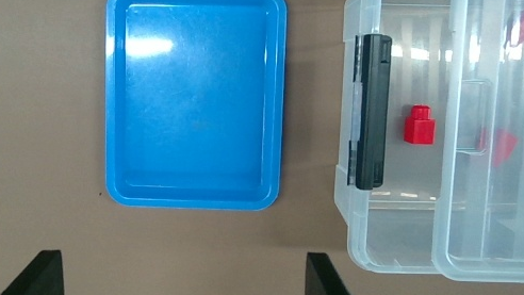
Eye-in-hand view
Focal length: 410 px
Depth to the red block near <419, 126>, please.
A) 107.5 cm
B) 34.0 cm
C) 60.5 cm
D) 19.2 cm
C
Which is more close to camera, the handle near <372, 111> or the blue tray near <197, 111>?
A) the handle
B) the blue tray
A
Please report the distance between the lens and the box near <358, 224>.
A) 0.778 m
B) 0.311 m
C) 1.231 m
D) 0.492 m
D
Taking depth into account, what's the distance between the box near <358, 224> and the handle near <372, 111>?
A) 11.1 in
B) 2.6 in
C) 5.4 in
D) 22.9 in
C
